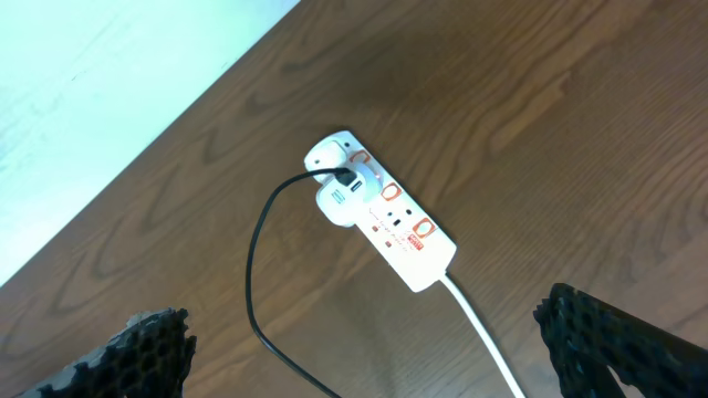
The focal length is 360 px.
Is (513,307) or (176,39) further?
(176,39)

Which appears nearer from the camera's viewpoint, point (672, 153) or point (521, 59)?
point (672, 153)

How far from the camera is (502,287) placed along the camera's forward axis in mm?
374

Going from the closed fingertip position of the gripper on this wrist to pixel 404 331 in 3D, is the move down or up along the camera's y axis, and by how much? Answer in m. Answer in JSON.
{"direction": "down", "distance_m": 0.111}

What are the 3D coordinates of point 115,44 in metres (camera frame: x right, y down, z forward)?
(-0.274, -0.178, 0.414)

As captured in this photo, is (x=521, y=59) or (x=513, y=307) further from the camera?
(x=521, y=59)

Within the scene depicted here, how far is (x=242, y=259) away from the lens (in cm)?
46.3

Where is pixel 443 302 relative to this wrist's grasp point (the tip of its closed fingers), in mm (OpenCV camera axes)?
(100, 79, 292)

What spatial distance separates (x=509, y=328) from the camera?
0.364 metres

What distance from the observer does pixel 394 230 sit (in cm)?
39.0

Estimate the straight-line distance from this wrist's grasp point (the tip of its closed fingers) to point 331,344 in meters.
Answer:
0.343

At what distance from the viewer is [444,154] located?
42.0cm

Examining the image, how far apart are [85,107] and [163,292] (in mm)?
258

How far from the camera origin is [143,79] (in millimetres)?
468

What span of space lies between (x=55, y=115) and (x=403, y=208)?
1.418 feet

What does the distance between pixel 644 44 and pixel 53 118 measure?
686 millimetres

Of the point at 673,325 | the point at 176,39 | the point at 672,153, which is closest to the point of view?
the point at 673,325

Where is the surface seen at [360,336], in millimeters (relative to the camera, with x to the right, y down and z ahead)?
(10, 156, 402)

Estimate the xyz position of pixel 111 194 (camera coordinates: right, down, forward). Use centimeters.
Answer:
(-37.0, -0.5, 54.9)

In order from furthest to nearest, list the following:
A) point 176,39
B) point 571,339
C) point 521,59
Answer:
point 176,39, point 521,59, point 571,339

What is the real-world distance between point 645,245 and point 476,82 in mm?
245

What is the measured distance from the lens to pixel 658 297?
33.5cm

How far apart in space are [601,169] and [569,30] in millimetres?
169

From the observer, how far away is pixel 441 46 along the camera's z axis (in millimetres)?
449

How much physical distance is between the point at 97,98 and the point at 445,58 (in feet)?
1.443

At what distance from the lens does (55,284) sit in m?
0.543

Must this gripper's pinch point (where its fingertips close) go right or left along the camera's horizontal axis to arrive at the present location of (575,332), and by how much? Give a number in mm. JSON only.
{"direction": "right", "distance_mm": 49}
